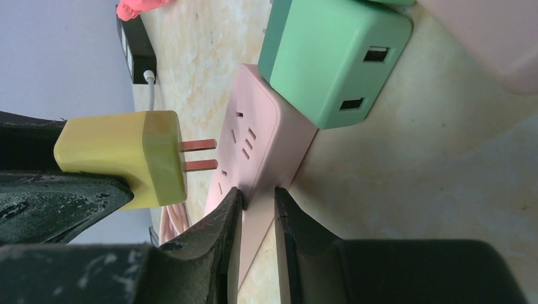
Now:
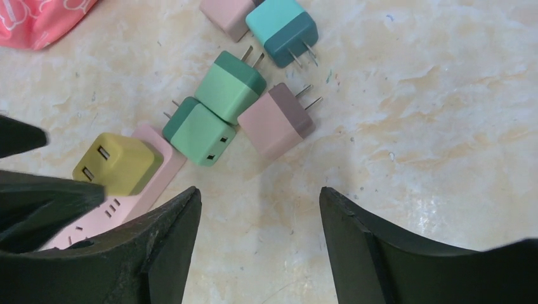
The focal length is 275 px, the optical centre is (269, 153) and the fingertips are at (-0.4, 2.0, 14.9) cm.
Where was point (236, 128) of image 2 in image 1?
[411, 14]
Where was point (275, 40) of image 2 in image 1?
out of view
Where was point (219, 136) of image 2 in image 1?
[357, 50]
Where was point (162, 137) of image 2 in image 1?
[258, 78]
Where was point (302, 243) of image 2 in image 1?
out of view
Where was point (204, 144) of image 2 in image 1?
[327, 77]
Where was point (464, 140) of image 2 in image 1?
out of view
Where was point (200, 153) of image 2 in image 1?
[321, 102]
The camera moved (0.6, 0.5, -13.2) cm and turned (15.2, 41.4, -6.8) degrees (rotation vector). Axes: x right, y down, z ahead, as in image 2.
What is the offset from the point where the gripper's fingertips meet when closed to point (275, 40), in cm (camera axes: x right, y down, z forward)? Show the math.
Match in image 1: out of view, so can't triangulate
Depth ≈ 20.7 cm
Right of the camera = (x - centre x) * depth / focal length = (275 - 269) * 20.7 / 275 = 0.5 cm
Down from the camera = (y - centre y) * depth / focal length = (40 - 153) * 20.7 / 275 = -8.5 cm
From the fingertips = (right, down, depth) - fingertips = (0.5, -8.5, 20.7) - (-0.4, 2.0, 14.9) = (0.9, -10.5, 5.8) cm
If I closed now, would that point be between the fingertips? no
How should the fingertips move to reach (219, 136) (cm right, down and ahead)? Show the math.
Match in image 1: (357, 50)
Lens distortion: small
Corrected for the turn = (357, 50) rotated by (-15.2, -41.4, 6.8) degrees = (156, 127)
Disparity in x = 156 - 219 = -63 px
Pixels from centre = 156 - 269 = -113 px
Depth = (focal length * move right - pixels from centre * move ahead) / disparity = (275 * 0.6 - (-113) * (-13.2)) / (-63) = (165 - 1491.6) / (-63) = -1326.6 / (-63) = 21.1 cm
Right of the camera = (x - centre x) * depth / focal length = (219 - 269) * 21.1 / 275 = -3.8 cm
Down from the camera = (y - centre y) * depth / focal length = (136 - 153) * 21.1 / 275 = -1.3 cm
From the fingertips = (right, down, depth) - fingertips = (-3.8, -1.3, 21.1) - (-0.4, 2.0, 14.9) = (-3.4, -3.3, 6.2) cm
If I closed now, would that point be between the fingertips? no
